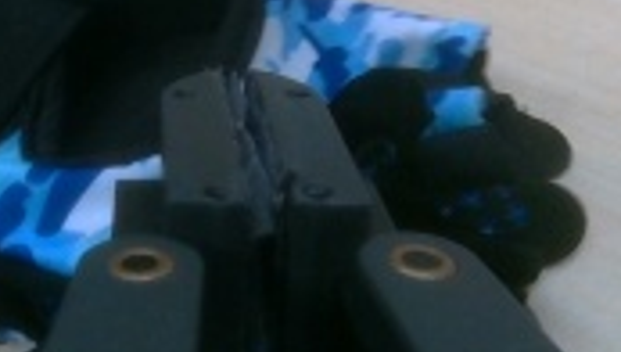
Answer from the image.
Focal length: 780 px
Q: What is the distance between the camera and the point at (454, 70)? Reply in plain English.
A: From the lens, the point at (454, 70) is about 16.4 cm away.
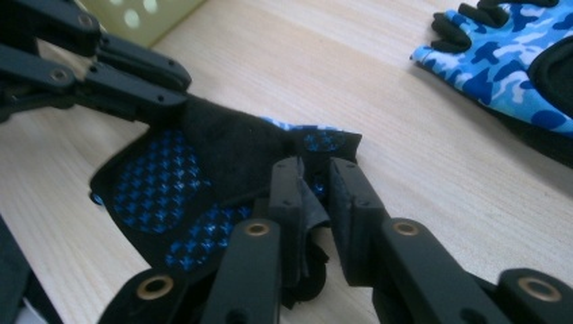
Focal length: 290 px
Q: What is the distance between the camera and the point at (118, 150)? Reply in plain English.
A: From the lens, the point at (118, 150) is about 15.8 cm away.
